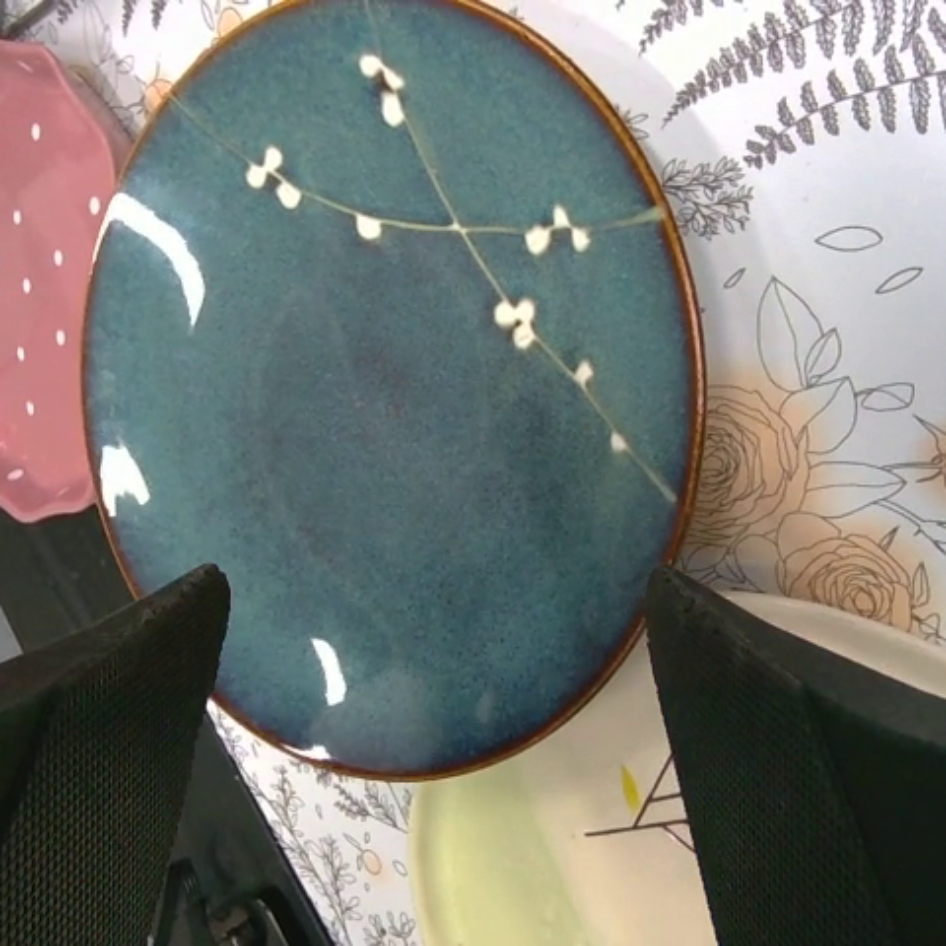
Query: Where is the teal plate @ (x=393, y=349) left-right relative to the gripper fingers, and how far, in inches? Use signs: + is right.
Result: -0.5
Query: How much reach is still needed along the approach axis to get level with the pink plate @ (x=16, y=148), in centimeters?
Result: 23.5
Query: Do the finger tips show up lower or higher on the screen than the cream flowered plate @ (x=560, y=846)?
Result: higher
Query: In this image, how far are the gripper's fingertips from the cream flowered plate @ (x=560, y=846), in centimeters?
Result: 11.8
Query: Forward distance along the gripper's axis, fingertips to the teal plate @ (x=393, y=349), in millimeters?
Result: 92
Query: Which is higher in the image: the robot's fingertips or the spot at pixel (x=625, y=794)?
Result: the robot's fingertips
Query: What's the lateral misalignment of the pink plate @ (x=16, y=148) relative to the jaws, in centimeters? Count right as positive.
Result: -17.9
